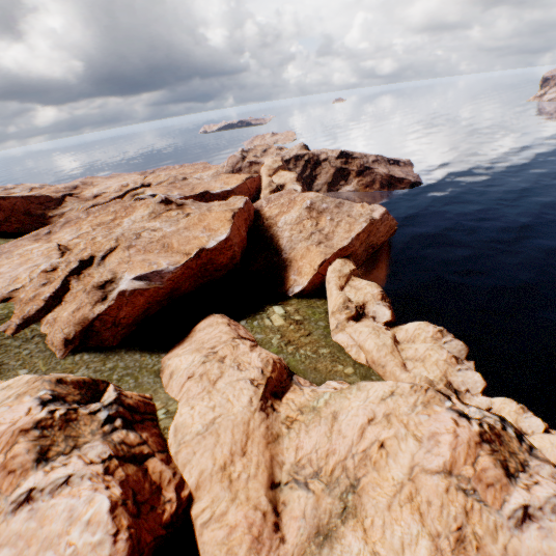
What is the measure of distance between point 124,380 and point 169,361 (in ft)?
13.2

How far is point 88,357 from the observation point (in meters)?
33.7

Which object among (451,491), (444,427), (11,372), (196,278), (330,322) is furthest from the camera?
(196,278)

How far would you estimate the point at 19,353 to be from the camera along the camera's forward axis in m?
33.5

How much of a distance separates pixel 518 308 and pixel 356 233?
75.3ft

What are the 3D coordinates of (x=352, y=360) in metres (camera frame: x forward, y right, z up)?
(34.62, 7.85, -8.55)

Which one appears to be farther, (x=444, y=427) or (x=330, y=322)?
(x=330, y=322)

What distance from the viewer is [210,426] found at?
77.8 ft

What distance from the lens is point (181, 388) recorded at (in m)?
28.6

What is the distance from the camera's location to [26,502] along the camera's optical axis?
17.8m

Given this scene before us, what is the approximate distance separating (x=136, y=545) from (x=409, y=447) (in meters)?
14.9

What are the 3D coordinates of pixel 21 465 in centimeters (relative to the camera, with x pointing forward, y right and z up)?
(1887, -1365, -996)

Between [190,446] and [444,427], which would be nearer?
[444,427]

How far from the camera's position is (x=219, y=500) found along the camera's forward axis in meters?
20.1

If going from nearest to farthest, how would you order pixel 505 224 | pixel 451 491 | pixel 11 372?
pixel 451 491
pixel 11 372
pixel 505 224

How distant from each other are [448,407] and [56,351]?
35043 mm

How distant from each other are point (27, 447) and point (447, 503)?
75.5 ft

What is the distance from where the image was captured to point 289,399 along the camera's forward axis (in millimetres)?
26754

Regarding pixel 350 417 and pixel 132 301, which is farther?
pixel 132 301

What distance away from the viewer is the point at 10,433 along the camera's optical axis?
1978 cm

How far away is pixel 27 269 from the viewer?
4479 cm

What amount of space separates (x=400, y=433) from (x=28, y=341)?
35.7m

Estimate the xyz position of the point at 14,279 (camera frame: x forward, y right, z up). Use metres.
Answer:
(42.91, -32.51, -0.09)
